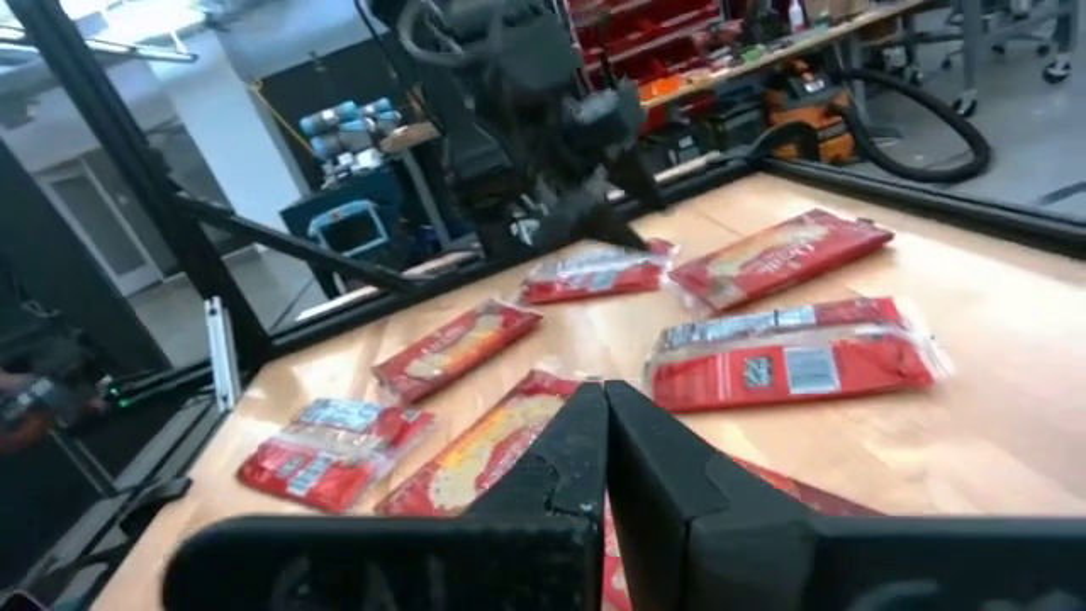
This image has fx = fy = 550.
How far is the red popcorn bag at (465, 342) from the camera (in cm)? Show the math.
Real size ≈ 15.3 cm
Edges: (387, 389), (521, 309)
Size in the image = √((521 − 387)² + (389 − 309)²) = 156 px
Distance from the camera = focal length × real size / size in the image = 550 × 15.3 / 156 = 53.9 cm
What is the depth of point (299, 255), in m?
0.674
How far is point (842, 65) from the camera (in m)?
2.937
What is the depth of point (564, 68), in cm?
40.8
